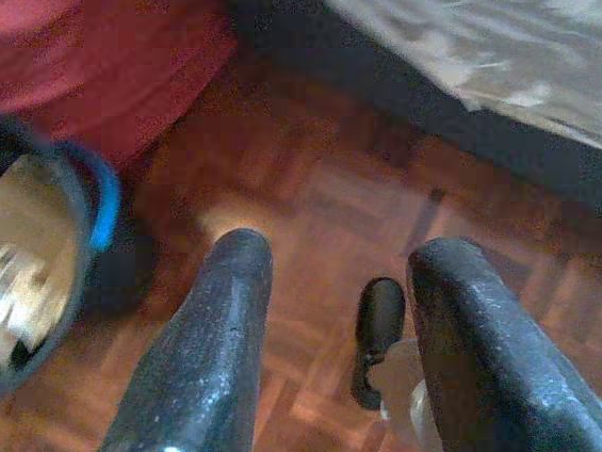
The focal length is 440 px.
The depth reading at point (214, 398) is 5.5 centimetres.
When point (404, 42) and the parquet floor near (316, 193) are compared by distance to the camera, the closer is point (404, 42).
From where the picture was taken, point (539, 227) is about 66.5 centimetres away.
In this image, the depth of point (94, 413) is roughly 67.6 centimetres.
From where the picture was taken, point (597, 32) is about 33.2 centimetres away.
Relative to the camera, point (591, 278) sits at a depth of 65.5 centimetres.
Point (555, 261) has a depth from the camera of 66.1 centimetres.
